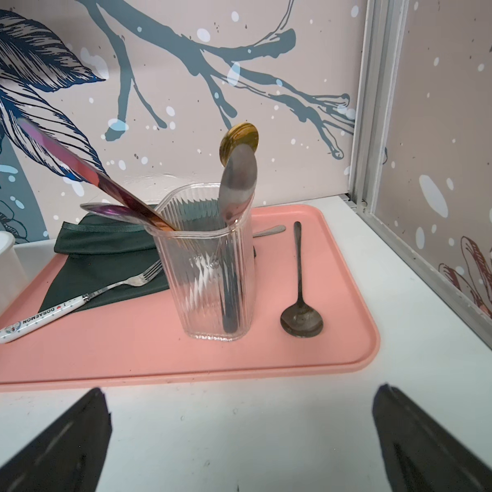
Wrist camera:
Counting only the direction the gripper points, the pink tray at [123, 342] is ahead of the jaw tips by fourteen centimetres.
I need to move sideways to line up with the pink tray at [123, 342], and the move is twelve centimetres left.
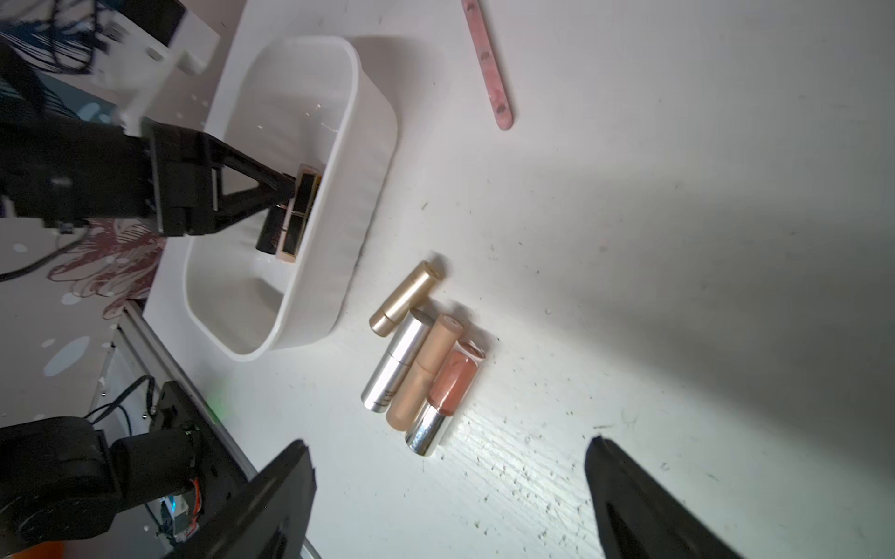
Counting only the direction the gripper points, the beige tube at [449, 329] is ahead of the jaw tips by eleven centimetres.
